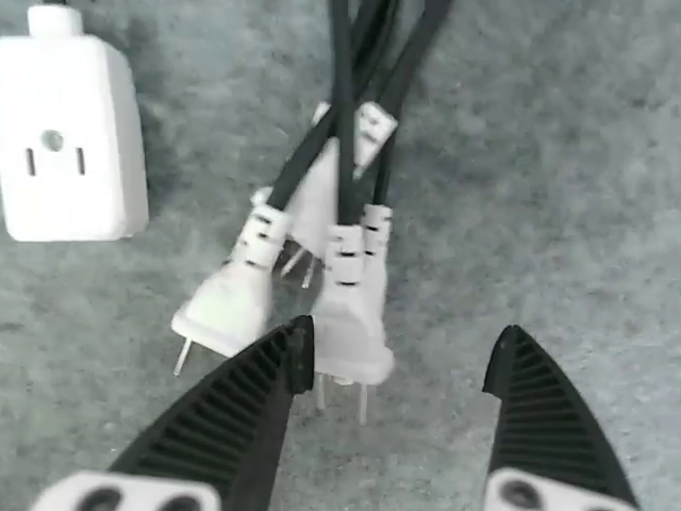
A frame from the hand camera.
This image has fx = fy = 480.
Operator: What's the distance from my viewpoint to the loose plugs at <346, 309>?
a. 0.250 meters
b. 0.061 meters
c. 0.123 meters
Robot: c
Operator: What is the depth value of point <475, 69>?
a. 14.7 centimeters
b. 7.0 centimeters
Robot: a
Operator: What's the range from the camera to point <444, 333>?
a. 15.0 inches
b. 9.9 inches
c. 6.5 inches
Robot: c
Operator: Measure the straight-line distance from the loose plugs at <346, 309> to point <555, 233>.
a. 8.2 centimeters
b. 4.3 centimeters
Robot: a
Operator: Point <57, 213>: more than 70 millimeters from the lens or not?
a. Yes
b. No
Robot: a
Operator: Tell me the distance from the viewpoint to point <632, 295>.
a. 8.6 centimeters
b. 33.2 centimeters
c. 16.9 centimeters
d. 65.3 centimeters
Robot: c
